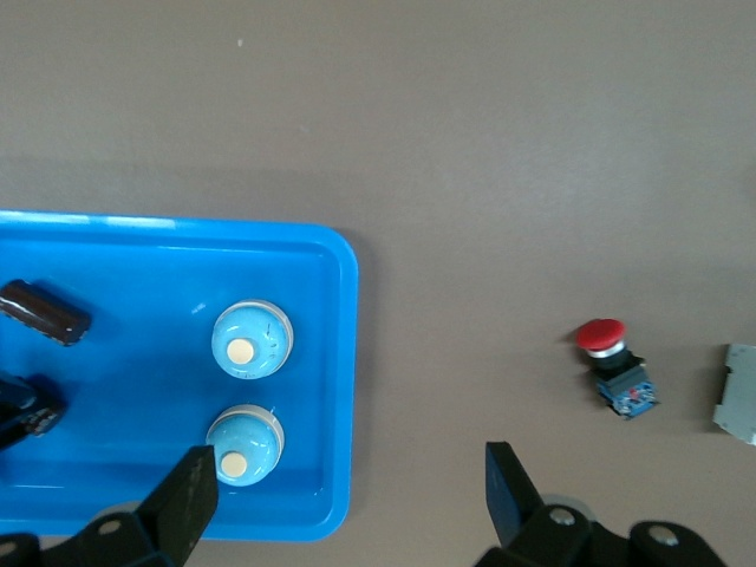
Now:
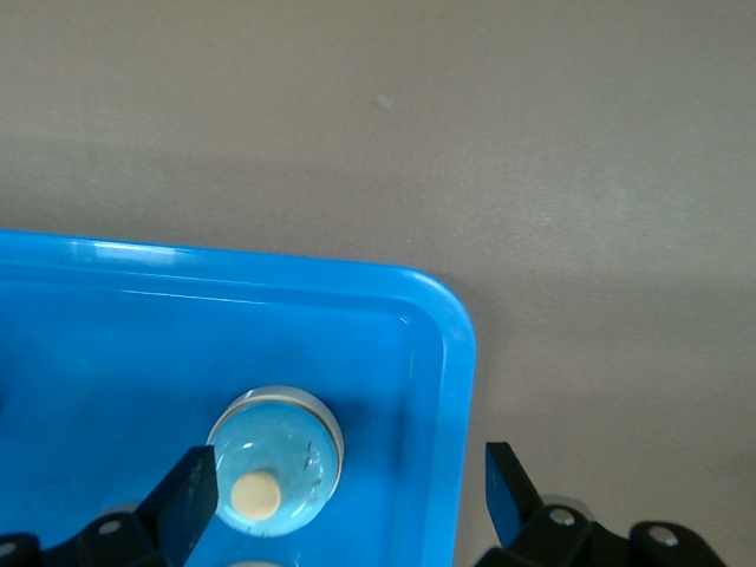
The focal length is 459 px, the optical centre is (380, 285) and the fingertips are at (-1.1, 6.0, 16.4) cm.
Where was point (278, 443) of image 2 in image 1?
[252, 325]
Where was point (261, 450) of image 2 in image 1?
[243, 329]
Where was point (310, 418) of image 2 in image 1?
[270, 314]
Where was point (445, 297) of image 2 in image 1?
[339, 238]
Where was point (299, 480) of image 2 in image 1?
[263, 343]
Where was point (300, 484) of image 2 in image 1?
[264, 346]
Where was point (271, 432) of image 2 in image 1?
[248, 321]
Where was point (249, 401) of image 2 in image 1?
[236, 306]
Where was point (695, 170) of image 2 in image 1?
[493, 160]
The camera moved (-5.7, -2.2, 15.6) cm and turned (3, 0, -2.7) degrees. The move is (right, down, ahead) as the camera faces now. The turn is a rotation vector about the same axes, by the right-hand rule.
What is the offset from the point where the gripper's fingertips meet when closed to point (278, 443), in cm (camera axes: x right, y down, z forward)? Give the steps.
In image 1: (252, 325)
Lens distortion: small
Without the rotation = (252, 325) rotated by (-3, 0, 2.7) degrees = (249, 343)
Disparity in y = 343 - 443 = -100 px
Pixels from centre = 343 - 285 = 58 px
Depth = (focal length * move down - pixels from centre * move ahead) / disparity = (459 * (-2.2) - 58 * 15.6) / (-100) = (-1009.8 - 904.8) / (-100) = -1914.6 / (-100) = 19.1 cm
Right of the camera = (x - centre x) * depth / focal length = (278 - 380) * 19.1 / 459 = -4.2 cm
Down from the camera = (y - centre y) * depth / focal length = (443 - 285) * 19.1 / 459 = 6.6 cm
Offset = (right, down, depth) - fingertips = (-4.2, 6.6, 19.1) - (-1.1, 6.0, 16.4) = (-3.1, 0.6, 2.7) cm
Would the fingertips close on that exact spot? no
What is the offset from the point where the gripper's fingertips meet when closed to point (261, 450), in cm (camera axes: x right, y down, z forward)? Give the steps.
In image 1: (243, 329)
Lens distortion: small
Without the rotation = (243, 329) rotated by (-3, 0, 2.7) degrees = (240, 347)
Disparity in y = 347 - 450 = -103 px
Pixels from centre = 347 - 285 = 62 px
Depth = (focal length * move down - pixels from centre * move ahead) / disparity = (459 * (-2.2) - 62 * 15.6) / (-103) = (-1009.8 - 967.2) / (-103) = -1977 / (-103) = 19.2 cm
Right of the camera = (x - centre x) * depth / focal length = (261 - 380) * 19.2 / 459 = -5.0 cm
Down from the camera = (y - centre y) * depth / focal length = (450 - 285) * 19.2 / 459 = 6.9 cm
Offset = (right, down, depth) - fingertips = (-5.0, 6.9, 19.2) - (-1.1, 6.0, 16.4) = (-3.9, 0.9, 2.8) cm
Would the fingertips close on that exact spot? no
